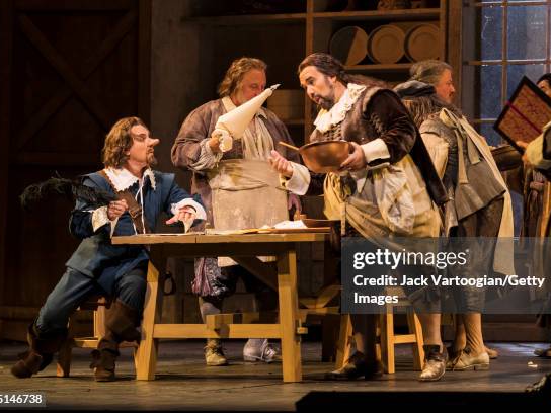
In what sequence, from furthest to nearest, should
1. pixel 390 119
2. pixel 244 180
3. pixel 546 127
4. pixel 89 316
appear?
pixel 89 316 → pixel 244 180 → pixel 390 119 → pixel 546 127

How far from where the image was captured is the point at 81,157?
16161 millimetres

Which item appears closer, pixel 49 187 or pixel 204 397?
pixel 204 397

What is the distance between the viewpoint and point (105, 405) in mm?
8440

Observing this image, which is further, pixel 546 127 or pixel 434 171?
pixel 434 171

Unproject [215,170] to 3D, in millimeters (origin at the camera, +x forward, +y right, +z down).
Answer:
(12759, -300, -179)

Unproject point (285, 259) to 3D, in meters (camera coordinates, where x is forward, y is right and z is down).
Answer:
(10.46, 0.04, 0.22)

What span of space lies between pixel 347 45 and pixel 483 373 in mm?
5592

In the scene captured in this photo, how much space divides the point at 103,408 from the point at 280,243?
2.46 metres

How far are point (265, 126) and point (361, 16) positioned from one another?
135 inches

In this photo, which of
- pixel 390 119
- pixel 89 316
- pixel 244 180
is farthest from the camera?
pixel 89 316

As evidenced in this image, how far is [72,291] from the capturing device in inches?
430

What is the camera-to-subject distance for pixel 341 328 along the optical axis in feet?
36.6

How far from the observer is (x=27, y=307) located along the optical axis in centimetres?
1643

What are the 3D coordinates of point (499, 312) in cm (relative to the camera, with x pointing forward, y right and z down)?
(1578, 138, 65)

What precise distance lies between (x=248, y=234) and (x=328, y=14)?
241 inches

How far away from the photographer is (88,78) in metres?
16.3

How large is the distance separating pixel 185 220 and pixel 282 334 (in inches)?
40.8

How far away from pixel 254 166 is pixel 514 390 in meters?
3.52

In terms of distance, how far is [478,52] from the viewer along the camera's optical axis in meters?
16.3

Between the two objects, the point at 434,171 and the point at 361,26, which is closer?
the point at 434,171

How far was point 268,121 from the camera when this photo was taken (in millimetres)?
13133

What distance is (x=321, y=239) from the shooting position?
10.5 metres
